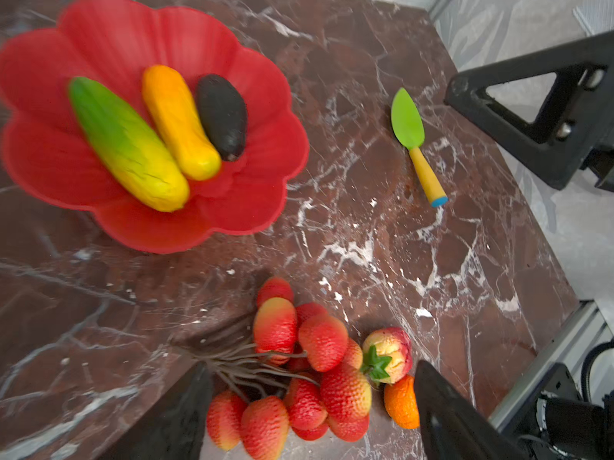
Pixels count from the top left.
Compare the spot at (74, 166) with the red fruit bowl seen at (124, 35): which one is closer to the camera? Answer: The spot at (74, 166)
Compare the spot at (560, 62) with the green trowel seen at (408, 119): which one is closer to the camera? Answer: The spot at (560, 62)
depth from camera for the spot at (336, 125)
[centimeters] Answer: 39.2 cm
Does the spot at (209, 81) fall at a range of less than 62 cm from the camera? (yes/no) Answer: Yes
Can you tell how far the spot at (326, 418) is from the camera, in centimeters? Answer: 21.3 cm
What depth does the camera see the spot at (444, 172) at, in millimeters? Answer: 466 mm
